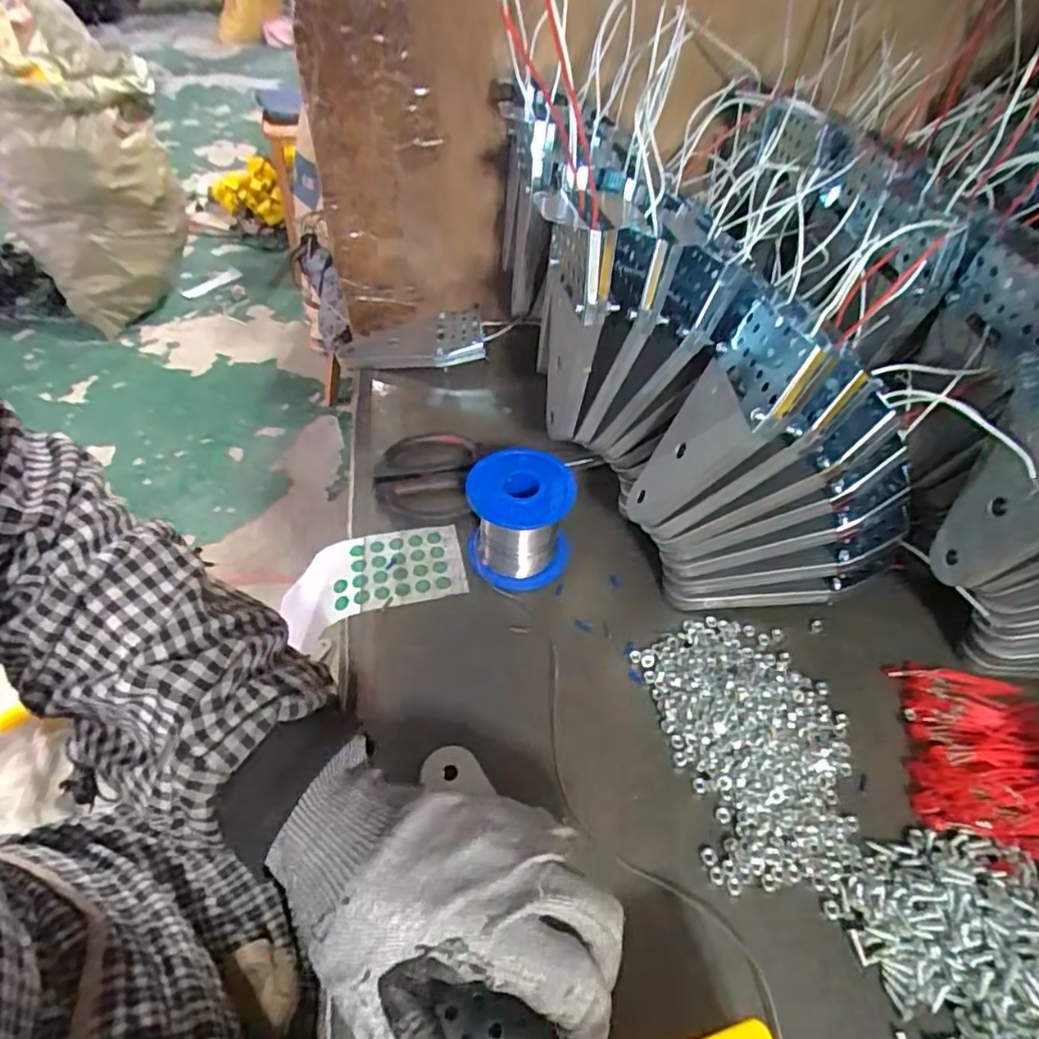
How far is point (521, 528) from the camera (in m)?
0.376
